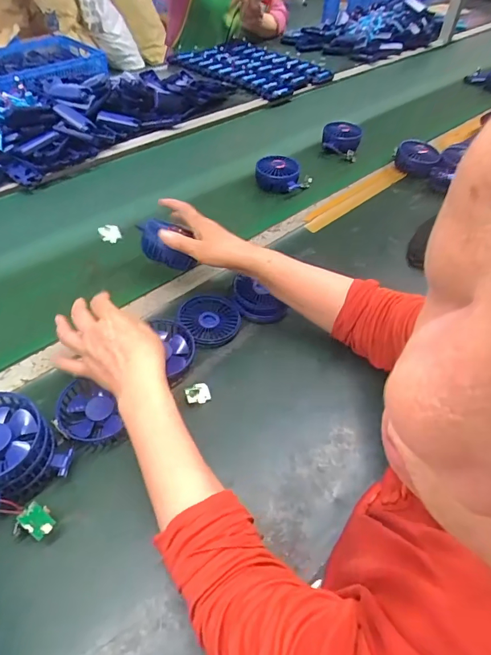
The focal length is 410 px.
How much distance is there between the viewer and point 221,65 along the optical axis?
4.000 ft

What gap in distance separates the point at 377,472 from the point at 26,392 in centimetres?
42.5

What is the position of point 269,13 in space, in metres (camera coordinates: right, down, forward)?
(0.079, -1.050, 1.390)

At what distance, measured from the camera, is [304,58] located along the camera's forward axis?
4.352 ft

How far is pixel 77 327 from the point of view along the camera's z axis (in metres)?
0.454

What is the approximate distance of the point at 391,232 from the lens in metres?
0.759

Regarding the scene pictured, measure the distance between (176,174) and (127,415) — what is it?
68.7 centimetres

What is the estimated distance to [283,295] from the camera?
548 mm

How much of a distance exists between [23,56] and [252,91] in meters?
1.511

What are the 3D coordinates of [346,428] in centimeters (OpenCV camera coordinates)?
(12.1, 12.1, 49.8)

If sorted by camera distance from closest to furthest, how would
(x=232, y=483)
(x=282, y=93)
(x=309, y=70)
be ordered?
1. (x=232, y=483)
2. (x=282, y=93)
3. (x=309, y=70)

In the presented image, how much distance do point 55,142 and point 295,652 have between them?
0.909 meters

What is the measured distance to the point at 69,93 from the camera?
89.2cm

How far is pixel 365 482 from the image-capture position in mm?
455

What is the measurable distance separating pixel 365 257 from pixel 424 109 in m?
0.690

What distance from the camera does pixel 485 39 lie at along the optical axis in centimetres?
150.8

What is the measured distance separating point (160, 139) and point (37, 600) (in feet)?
2.935

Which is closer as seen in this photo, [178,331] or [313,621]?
[313,621]

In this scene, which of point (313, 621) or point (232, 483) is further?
point (232, 483)

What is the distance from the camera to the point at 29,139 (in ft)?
2.692

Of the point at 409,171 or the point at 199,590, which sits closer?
the point at 199,590

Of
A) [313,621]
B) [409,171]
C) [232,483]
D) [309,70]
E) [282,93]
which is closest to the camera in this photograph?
[313,621]

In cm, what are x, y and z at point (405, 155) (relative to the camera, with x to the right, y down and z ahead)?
(33.0, -35.4, 85.4)
